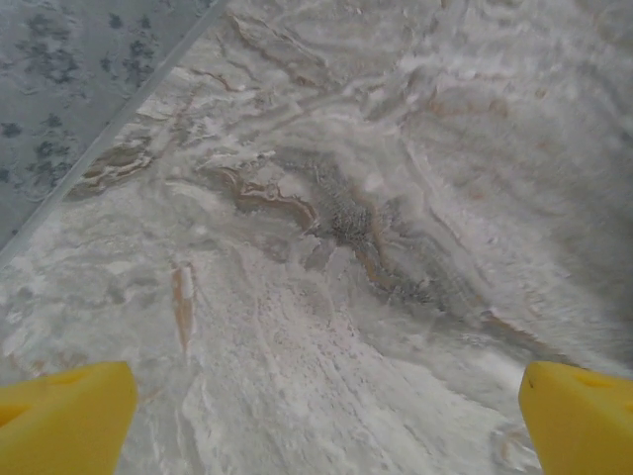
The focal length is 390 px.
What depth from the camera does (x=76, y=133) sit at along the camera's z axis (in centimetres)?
31.1

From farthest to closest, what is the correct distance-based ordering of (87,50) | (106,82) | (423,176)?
(106,82), (87,50), (423,176)

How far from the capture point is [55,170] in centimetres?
30.8

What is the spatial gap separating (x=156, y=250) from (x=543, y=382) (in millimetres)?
218

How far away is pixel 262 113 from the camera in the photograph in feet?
0.910

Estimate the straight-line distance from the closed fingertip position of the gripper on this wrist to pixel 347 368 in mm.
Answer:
123

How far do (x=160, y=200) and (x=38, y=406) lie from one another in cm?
20.0

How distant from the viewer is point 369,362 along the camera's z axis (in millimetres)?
211

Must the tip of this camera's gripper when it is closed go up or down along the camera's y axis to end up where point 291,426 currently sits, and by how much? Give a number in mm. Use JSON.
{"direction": "down", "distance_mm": 62}

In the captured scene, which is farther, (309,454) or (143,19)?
(143,19)

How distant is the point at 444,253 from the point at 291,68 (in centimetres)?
17.8

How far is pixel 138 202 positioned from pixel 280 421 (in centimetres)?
16.3

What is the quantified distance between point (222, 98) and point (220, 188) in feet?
0.249

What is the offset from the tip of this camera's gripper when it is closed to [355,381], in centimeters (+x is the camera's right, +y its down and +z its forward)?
(1.7, 4.2, 11.4)

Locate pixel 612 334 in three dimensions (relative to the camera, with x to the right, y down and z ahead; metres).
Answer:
(0.161, 0.053, 0.211)

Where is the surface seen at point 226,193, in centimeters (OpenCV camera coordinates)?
(-6.2, -2.9, 25.3)

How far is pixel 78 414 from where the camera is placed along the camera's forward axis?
74 millimetres

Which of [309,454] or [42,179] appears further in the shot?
[42,179]

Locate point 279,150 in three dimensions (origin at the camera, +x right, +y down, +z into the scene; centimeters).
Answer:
(-2.9, -5.9, 26.5)

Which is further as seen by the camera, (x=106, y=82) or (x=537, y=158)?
(x=106, y=82)

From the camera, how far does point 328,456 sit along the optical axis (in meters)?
0.194

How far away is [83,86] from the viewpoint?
0.300 meters

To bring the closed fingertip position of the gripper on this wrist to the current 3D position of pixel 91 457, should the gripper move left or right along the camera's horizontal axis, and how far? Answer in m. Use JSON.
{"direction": "left", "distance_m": 0.048}

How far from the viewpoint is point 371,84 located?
0.931 feet

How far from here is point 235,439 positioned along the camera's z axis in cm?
19.8

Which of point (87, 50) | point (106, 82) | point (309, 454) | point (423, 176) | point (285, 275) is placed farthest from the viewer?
point (106, 82)

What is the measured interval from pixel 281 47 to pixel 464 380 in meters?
0.266
